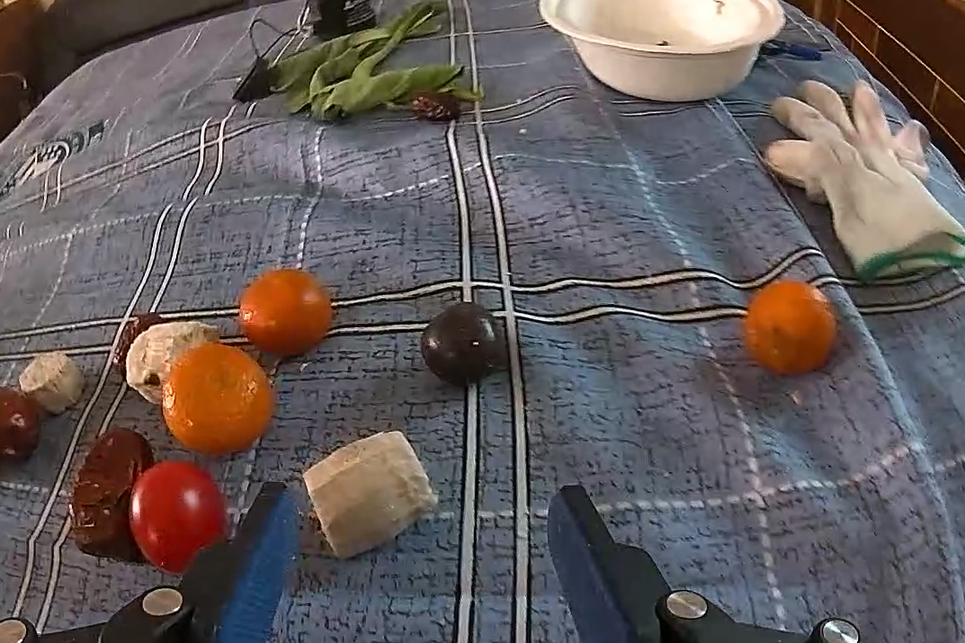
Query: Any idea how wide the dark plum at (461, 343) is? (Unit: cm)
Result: approx. 2.6 cm
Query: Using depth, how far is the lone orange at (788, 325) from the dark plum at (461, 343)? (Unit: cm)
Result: approx. 10.2 cm
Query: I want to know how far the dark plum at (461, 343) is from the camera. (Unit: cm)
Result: approx. 16.7 cm
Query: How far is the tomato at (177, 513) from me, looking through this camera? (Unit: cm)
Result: approx. 13.4 cm
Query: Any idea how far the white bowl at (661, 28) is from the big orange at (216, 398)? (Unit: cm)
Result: approx. 34.6 cm
